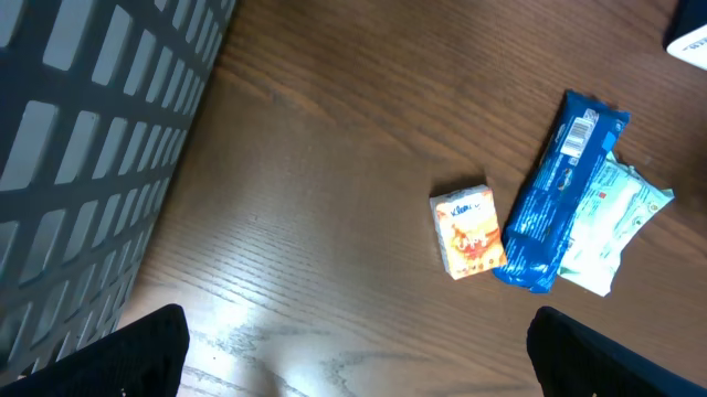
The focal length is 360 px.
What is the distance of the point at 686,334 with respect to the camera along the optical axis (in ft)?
1.289

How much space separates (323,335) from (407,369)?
0.092m

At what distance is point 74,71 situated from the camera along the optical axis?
4.49 inches

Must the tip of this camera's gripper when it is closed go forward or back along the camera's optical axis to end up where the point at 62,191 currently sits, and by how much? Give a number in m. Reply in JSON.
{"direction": "forward", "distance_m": 0.038}

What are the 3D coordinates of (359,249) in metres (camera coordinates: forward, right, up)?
(0.334, 0.003, -0.047)

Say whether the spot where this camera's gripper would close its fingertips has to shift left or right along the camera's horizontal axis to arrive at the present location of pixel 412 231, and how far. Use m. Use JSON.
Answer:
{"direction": "right", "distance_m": 0.054}

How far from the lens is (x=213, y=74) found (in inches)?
11.82

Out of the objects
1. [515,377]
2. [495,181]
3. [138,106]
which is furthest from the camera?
[515,377]

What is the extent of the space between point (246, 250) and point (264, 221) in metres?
0.031

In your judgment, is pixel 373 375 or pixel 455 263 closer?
pixel 455 263

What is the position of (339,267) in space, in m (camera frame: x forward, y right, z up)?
(0.333, -0.015, -0.063)

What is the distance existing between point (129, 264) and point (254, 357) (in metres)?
0.140

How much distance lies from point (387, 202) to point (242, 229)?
0.132 metres

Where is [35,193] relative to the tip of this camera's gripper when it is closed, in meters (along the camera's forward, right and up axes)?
(0.022, -0.105, 0.036)

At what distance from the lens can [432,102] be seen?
1.073ft

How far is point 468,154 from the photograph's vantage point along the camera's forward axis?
337 millimetres

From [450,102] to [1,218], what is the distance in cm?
31.0

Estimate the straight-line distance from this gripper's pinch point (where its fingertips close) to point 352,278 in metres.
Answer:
0.244

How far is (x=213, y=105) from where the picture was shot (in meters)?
0.303

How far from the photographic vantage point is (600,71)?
34.6 cm

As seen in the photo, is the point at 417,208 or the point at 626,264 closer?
the point at 417,208

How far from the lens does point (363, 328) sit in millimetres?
342

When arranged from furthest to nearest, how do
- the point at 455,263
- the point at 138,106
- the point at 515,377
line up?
the point at 515,377 > the point at 455,263 > the point at 138,106

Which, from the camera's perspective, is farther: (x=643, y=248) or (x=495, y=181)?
(x=643, y=248)

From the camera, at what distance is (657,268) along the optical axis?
0.379 meters

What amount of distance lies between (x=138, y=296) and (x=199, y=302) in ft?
0.169

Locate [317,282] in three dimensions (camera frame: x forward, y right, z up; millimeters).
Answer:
(331, -36, -77)
